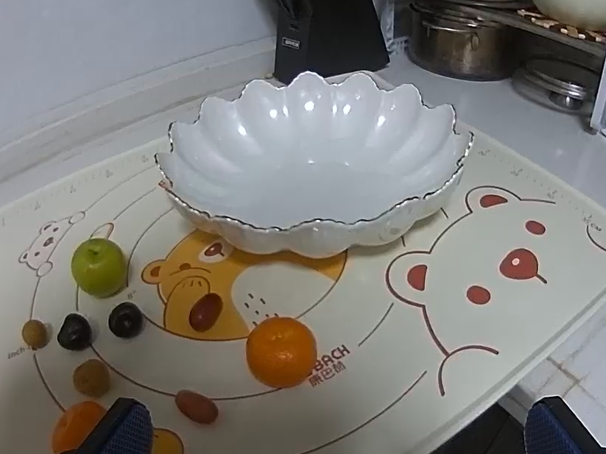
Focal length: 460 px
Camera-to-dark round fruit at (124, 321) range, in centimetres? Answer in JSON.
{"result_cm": 30.9}
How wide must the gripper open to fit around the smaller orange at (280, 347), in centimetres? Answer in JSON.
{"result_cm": 4.5}
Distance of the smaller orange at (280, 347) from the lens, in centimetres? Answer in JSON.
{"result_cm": 27.8}
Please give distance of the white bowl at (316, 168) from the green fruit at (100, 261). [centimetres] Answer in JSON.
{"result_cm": 24.2}
